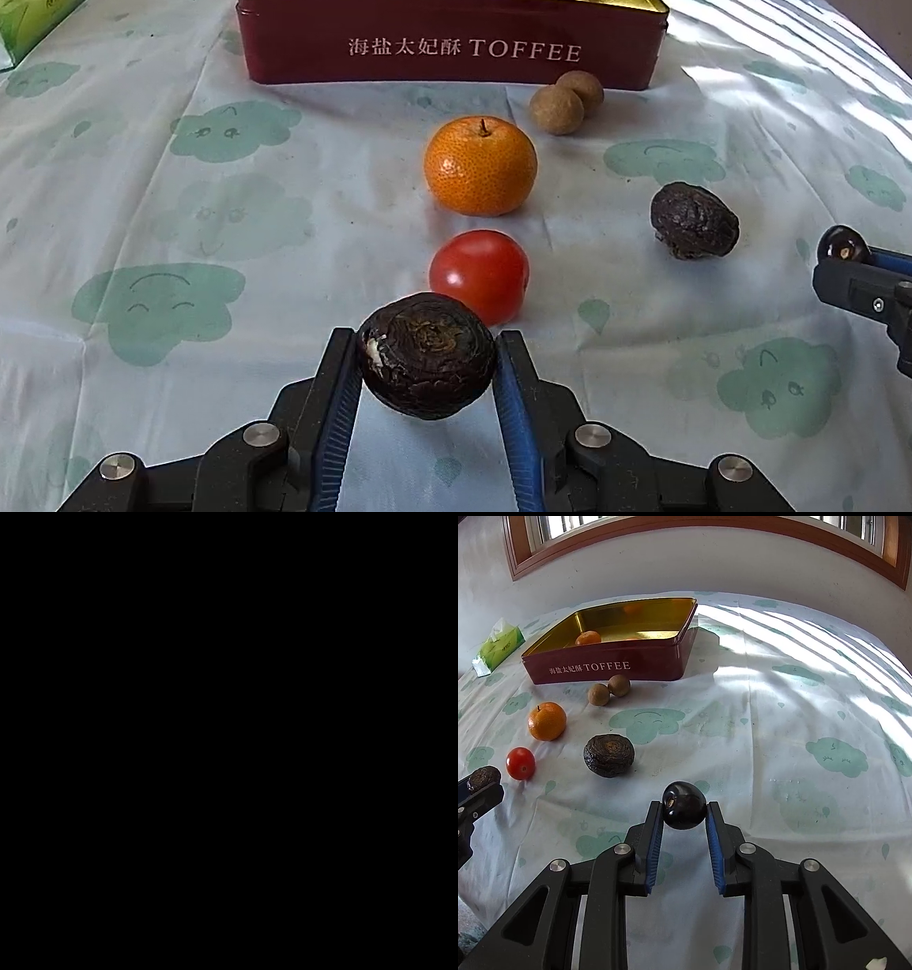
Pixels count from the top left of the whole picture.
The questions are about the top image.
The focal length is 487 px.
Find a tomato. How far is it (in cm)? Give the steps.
Pixel: (480, 274)
Endpoints: (442, 245), (524, 298)
Size in pixels = √((524 - 442)² + (298 - 245)²) = 98 px
Actual size ≈ 3.0 cm
Depth = focal length × actual size / size in pixels = 487 × 3.0 / 98 = 14.9 cm
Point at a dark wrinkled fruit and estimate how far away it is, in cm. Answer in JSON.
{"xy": [427, 367], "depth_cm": 10.3}
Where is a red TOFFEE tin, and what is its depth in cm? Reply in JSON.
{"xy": [462, 54], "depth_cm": 24.1}
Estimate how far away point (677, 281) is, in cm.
17.2
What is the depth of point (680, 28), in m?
0.33
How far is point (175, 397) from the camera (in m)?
0.13
